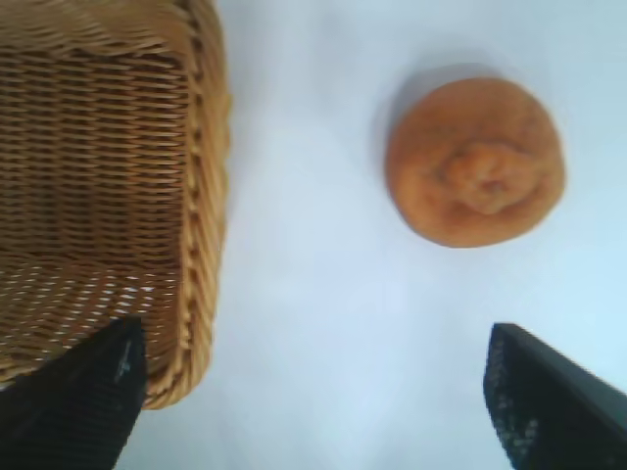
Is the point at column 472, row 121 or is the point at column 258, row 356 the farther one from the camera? point at column 258, row 356
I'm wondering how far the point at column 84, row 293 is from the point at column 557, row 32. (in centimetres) 28.8
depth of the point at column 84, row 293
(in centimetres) 28.5
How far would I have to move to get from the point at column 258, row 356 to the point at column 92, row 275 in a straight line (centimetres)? 11.1
